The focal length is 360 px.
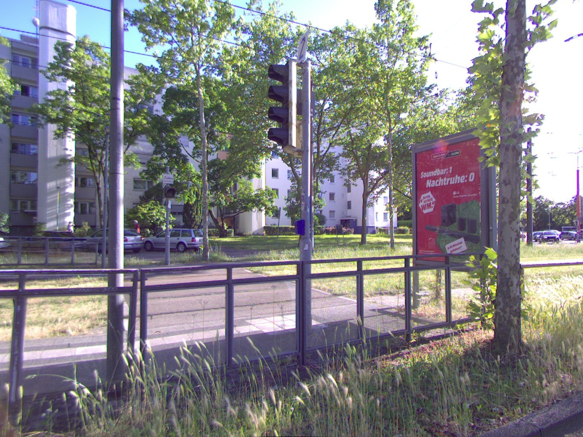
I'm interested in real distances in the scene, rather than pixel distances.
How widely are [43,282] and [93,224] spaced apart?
3109cm

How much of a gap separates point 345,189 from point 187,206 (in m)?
28.2

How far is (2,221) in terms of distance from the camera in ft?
100

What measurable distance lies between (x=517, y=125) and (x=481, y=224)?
5.16ft

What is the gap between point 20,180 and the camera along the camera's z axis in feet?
115

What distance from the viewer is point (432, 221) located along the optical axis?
5660mm

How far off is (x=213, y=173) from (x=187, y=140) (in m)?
16.9

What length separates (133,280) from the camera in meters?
9.08

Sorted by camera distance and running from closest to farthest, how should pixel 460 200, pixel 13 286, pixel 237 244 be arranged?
pixel 460 200, pixel 13 286, pixel 237 244

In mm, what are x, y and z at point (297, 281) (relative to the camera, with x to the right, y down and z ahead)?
(161, 1490, 8848)

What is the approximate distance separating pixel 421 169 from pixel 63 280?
8.56 meters

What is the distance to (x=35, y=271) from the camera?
33.2ft

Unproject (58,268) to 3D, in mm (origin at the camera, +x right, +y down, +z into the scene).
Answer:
(-6936, 1448, 10750)

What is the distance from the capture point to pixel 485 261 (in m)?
4.05

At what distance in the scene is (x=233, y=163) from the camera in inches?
966

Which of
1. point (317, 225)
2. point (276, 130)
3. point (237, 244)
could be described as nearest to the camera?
point (276, 130)

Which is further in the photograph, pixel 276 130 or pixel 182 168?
pixel 182 168

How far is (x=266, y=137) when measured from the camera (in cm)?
475

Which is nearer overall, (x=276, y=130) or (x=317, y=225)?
(x=276, y=130)

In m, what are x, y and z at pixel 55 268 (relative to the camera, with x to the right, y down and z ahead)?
(-6.98, 1.44, 10.67)

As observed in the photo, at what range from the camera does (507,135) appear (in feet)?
11.8

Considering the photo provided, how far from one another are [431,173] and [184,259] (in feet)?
34.6

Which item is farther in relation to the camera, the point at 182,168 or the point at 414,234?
the point at 182,168
